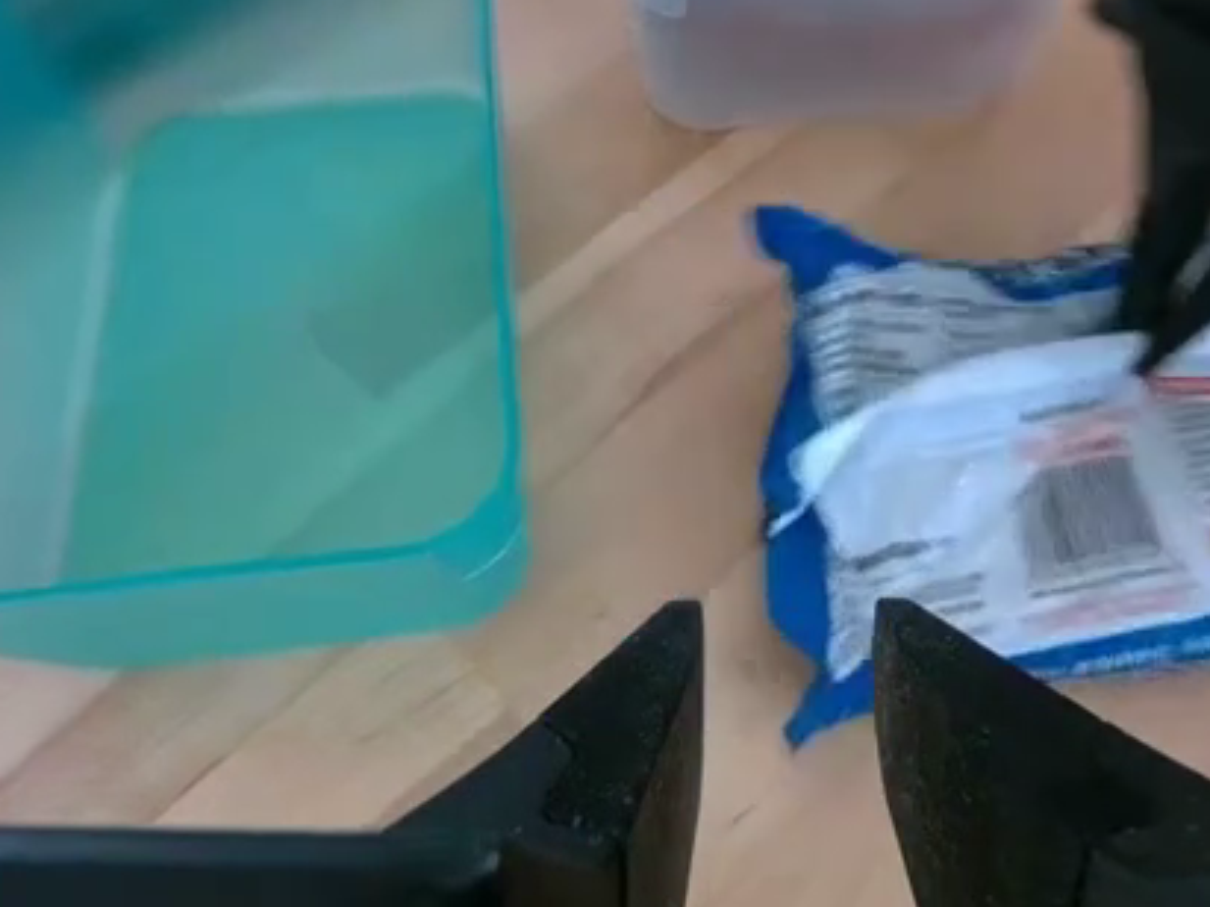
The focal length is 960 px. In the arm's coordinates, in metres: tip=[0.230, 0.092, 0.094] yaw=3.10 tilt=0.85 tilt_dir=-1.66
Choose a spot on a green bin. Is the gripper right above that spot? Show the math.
Green bin: at (157, 313)
Going straight down, the gripper lands at: (720, 795)
Error right in the picture ≈ -0.148 m
Error up in the picture ≈ 0.120 m
Picture right, in the arm's axes = (cos(yaw), sin(yaw)) = (cos(3.10), sin(3.10)) = (-0.999, 0.042)
Picture up, in the arm's axes = (-sin(yaw), cos(yaw)) = (-0.042, -0.999)
Move = error right × picture right + error up × picture up = -0.148 × (-0.999, 0.042) + 0.120 × (-0.042, -0.999) = (0.143, -0.126) m
Target = tip + move = (0.230, 0.092) + (0.143, -0.126) = (0.373, -0.034) m
Distance to move = √(0.143² + (-0.126)²) = 0.191 m
Lined up (within 0.02 m)? 0.191 ≥ 0.02, so no
